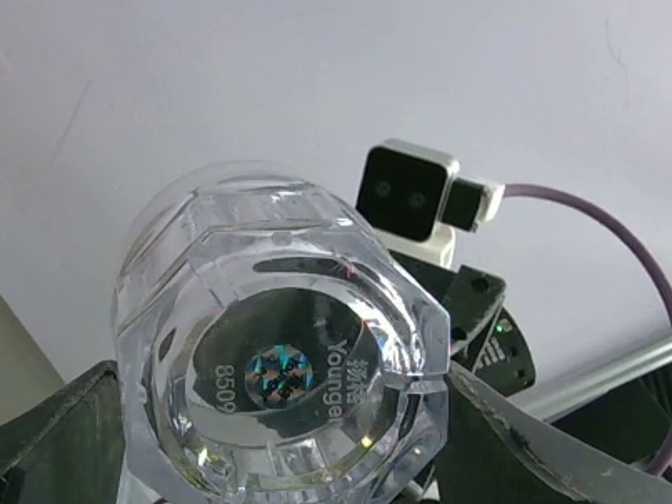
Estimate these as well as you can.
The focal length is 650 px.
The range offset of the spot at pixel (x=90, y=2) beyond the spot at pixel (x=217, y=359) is 525 mm.
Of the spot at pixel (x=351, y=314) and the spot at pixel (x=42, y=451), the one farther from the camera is the spot at pixel (x=351, y=314).
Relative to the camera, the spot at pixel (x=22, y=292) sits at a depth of 724 mm.
